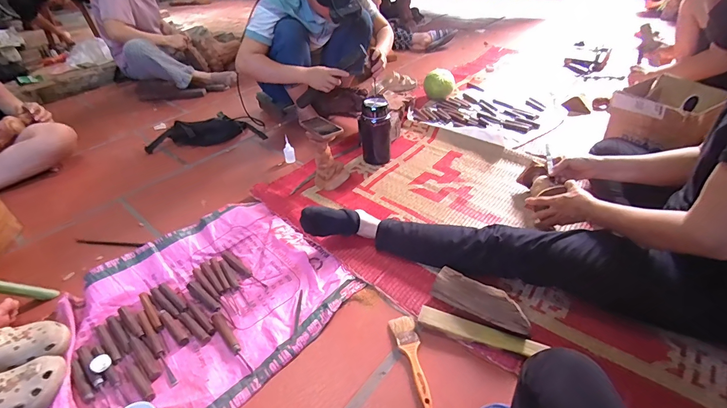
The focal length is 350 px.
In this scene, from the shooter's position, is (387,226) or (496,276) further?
(387,226)

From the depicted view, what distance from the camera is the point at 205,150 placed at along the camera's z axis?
53.97 inches

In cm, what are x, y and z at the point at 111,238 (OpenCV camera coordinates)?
(-70.8, 9.6, 98.5)

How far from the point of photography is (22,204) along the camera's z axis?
117.3 centimetres

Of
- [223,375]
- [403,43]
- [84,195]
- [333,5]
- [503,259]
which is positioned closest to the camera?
[223,375]

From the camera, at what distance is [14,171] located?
1.242 meters

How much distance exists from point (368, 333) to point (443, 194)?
50.2cm

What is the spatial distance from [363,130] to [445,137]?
32.9 cm

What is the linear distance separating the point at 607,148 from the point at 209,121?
1.391 meters

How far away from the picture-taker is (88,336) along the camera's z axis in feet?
2.436

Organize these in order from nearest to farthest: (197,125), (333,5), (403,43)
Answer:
(333,5), (197,125), (403,43)

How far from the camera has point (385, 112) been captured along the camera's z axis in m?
1.124

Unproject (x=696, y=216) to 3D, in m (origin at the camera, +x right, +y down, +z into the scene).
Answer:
(0.530, 0.020, 0.557)

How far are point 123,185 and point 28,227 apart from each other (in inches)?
10.96

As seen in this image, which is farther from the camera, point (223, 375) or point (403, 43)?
point (403, 43)

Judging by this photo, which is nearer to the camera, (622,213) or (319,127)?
(622,213)

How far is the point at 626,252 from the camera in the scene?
2.340 feet

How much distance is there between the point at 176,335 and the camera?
72.5cm

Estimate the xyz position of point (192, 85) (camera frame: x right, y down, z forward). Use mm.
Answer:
(-913, -635, 1869)

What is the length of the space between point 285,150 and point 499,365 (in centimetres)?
95.2

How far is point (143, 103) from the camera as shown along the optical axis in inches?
72.29

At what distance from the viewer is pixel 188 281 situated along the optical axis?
843 millimetres

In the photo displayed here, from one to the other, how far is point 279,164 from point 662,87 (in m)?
1.258
